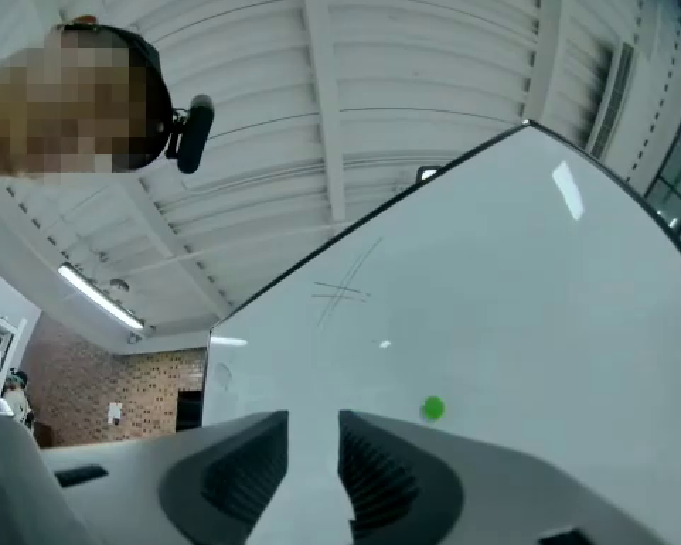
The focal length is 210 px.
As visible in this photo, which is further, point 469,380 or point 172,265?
point 172,265

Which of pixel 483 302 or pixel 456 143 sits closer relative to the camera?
pixel 483 302

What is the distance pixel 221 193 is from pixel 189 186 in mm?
277

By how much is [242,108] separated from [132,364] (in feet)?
12.775

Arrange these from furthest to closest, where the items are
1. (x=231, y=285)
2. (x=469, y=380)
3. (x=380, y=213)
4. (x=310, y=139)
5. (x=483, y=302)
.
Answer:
(x=231, y=285) → (x=310, y=139) → (x=380, y=213) → (x=483, y=302) → (x=469, y=380)

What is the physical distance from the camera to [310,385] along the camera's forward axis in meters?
0.389

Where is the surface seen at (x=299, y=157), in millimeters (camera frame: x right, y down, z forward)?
(-292, -873, 1530)

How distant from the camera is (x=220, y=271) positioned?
2.235 m

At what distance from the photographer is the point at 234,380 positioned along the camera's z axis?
1.769ft

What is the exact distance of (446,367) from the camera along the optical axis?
0.278m

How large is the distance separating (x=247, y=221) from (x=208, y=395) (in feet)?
5.231

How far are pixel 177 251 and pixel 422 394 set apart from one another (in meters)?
2.304

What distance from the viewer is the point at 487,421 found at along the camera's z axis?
0.212m

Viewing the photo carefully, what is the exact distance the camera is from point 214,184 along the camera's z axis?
4.965 ft

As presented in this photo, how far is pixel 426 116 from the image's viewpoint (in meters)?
1.430

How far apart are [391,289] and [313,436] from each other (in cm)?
31.5

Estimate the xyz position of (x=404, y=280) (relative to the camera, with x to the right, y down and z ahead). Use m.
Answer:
(0.117, 0.014, 0.391)

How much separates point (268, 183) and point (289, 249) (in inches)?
30.40

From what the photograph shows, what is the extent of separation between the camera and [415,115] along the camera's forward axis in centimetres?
141.5

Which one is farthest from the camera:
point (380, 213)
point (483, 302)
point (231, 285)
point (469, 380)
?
point (231, 285)

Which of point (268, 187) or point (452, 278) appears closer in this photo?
point (452, 278)

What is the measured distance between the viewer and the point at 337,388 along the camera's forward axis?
0.354 meters

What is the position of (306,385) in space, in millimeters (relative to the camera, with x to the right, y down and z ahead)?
(-67, 231, 394)
